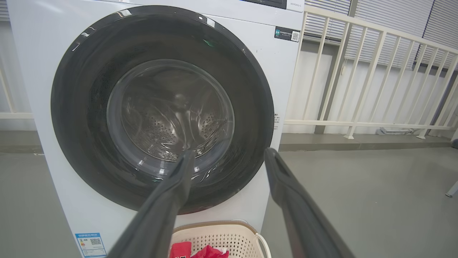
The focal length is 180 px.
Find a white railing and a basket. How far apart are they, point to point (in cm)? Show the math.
White railing: at (406, 111), depth ≈ 176.6 cm
Basket: at (233, 235), depth ≈ 56.0 cm
Gap in the image plane ≈ 194.1 cm
Depth gap = 176.6 - 56.0 = 120.6 cm
Total distance = √(gap in the image plane² + depth gap²) = √(194.1² + 120.6²) = 228.5 cm
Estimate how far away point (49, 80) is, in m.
0.346
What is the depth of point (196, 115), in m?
0.473
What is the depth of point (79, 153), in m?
0.374
